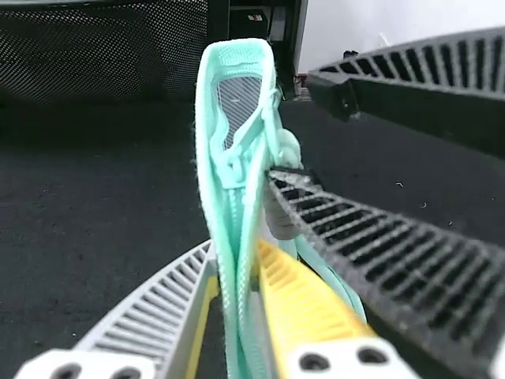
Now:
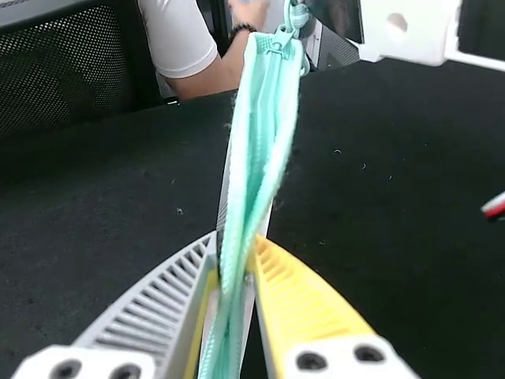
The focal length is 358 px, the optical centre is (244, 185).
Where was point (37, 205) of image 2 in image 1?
[101, 171]
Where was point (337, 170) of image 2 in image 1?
hidden
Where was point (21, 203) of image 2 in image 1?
[87, 166]
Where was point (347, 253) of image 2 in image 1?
hidden
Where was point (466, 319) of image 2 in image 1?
out of view
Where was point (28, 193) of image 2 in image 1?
[94, 158]
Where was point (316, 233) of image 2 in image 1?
hidden
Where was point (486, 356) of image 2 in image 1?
out of view
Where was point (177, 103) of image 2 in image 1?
hidden
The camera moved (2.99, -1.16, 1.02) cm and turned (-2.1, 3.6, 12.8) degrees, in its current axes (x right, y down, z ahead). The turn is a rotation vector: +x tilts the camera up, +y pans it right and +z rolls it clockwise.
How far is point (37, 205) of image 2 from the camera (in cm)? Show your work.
In image 1: (101, 171)
Lens distortion: small
Without the rotation = (101, 171) rotated by (2.1, -3.6, -12.8) degrees = (73, 193)
Disparity in x = 73 - 37 = 36 px
Pixels from centre = 73 - 244 = -171 px
Depth = (focal length * move right - pixels from centre * move ahead) / disparity = (358 * 2.99 - (-171) * 1.02) / 36 = (1070.42 - (-174.42)) / 36 = 1244.84 / 36 = 34.6 cm
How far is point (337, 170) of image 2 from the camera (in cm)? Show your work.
In image 1: hidden, so can't triangulate
Estimated depth ~ 36.2 cm
